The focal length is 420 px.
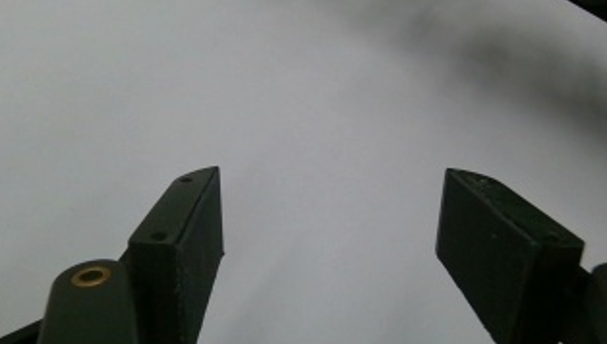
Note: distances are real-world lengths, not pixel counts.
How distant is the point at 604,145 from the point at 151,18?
0.31 m

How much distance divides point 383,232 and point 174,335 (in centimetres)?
14.5

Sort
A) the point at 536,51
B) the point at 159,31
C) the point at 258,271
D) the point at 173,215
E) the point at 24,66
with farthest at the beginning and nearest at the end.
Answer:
1. the point at 536,51
2. the point at 159,31
3. the point at 24,66
4. the point at 258,271
5. the point at 173,215

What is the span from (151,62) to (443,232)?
182mm

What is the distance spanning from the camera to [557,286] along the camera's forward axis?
75 mm

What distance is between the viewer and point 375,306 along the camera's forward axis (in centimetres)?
18.2

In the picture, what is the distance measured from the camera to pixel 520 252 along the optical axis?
7.7 centimetres

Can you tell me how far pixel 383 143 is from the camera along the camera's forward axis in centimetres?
24.0

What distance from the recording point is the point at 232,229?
0.602ft

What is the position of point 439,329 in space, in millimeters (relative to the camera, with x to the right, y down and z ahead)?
(60, 70, 184)

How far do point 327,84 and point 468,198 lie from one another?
172mm

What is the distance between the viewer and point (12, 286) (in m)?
0.15

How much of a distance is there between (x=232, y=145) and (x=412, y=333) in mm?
121

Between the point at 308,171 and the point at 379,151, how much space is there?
1.83 inches

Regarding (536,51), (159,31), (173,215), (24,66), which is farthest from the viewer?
(536,51)

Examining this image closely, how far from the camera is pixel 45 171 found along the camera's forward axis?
0.17 meters

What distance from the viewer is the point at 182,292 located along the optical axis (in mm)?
74

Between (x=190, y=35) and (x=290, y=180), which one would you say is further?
(x=190, y=35)

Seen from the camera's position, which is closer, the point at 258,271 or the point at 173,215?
the point at 173,215

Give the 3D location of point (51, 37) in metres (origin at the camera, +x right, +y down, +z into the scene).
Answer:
(-0.132, -0.070, 0.217)

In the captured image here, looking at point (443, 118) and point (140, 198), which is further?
point (443, 118)

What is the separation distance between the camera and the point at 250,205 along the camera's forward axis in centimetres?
19.3

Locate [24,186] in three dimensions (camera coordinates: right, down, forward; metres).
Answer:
(-0.115, 0.006, 0.168)
